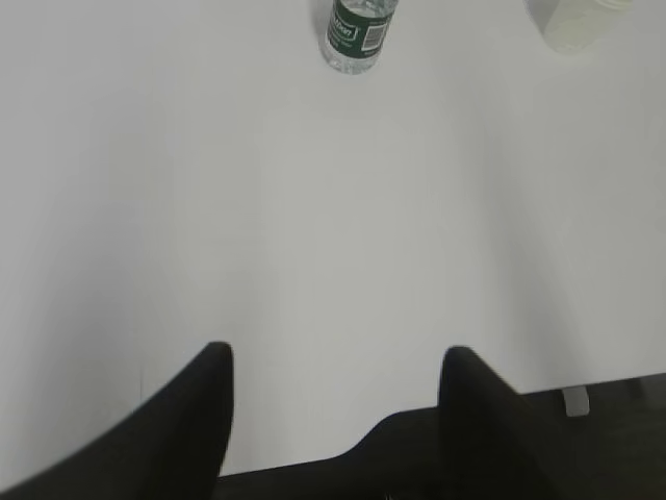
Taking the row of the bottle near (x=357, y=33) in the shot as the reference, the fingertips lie below it.
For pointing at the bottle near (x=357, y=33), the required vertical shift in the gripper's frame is up.
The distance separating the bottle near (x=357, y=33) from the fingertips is 41 cm.
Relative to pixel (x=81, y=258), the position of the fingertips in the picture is lower.
